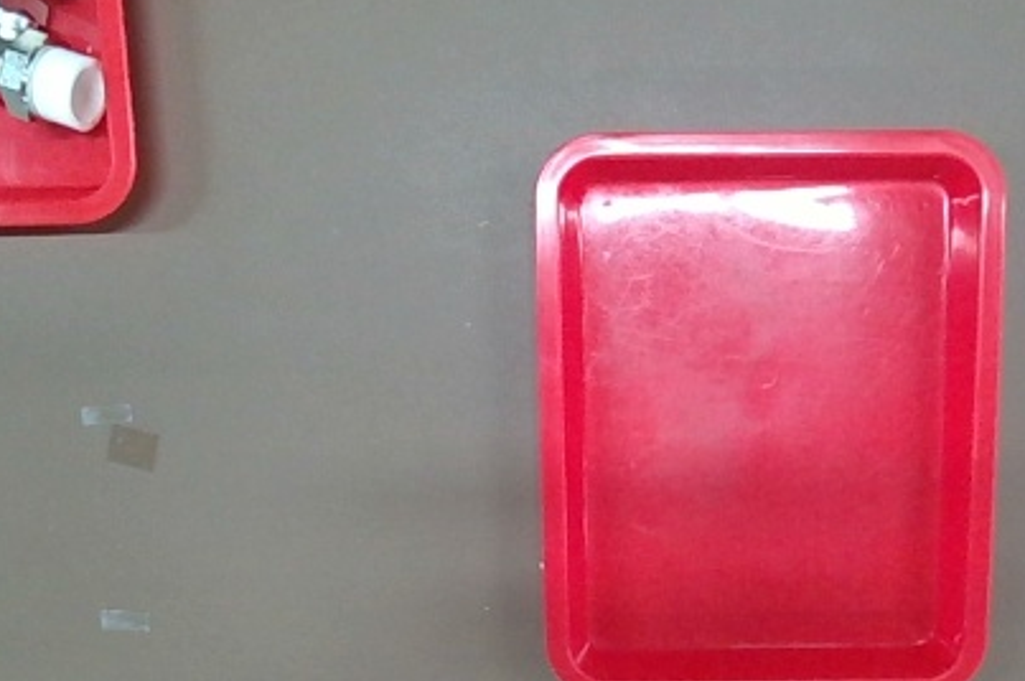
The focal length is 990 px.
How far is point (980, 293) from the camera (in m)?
0.557
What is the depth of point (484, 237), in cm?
58.4
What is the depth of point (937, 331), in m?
0.589
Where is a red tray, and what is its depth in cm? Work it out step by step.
Pixel: (563, 438)
Opposite edges: (540, 415), (998, 415)
Apparent span = 998 - 540 = 458 px
Real span ≈ 26.5 cm
Distance from the camera = focal length × real span / apparent span = 990 × 26.5 / 458 = 57.3 cm
